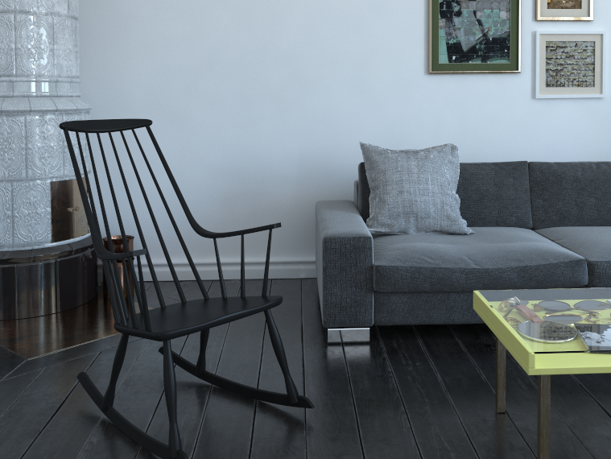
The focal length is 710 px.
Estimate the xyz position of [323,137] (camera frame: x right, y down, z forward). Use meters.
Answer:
(0.10, -0.55, 4.19)

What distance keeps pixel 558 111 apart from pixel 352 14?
1.38 meters

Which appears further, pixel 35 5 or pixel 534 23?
pixel 534 23

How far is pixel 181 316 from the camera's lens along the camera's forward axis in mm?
2434

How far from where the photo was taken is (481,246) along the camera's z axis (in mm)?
3364

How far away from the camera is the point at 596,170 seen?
3.87m

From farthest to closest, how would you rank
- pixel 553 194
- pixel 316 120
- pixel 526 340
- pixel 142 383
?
pixel 526 340 > pixel 316 120 > pixel 553 194 > pixel 142 383

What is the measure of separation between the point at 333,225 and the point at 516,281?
85 cm

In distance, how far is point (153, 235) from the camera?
168 inches

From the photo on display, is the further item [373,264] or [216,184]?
[216,184]

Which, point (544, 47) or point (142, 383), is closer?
point (142, 383)

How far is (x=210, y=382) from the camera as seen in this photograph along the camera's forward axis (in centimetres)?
282

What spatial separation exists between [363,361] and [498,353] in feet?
2.26

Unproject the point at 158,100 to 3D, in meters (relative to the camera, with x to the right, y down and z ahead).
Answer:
(-0.86, -0.75, 4.13)

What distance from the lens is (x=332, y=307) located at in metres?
3.18

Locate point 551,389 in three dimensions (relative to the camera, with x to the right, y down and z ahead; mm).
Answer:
(918, 589, 2715)

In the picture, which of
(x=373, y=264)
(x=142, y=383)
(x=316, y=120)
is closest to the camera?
(x=142, y=383)

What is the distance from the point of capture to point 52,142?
3595 mm

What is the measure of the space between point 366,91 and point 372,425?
222 centimetres

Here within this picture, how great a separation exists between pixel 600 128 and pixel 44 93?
3175 mm

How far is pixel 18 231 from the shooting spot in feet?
11.8

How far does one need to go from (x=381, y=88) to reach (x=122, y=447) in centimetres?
253

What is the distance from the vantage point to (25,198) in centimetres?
357
